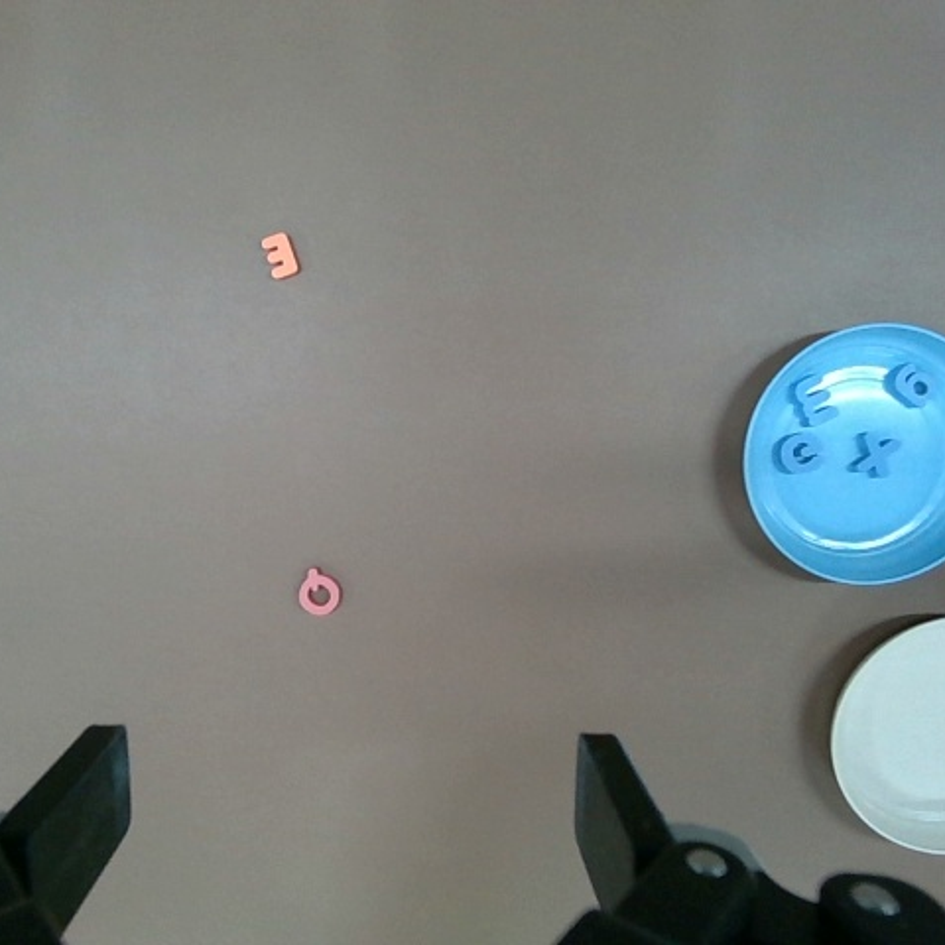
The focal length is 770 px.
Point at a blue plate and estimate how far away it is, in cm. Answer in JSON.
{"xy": [879, 455], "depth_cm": 58.9}
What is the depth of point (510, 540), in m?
0.613
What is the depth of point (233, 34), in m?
0.572
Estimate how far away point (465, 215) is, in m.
0.583
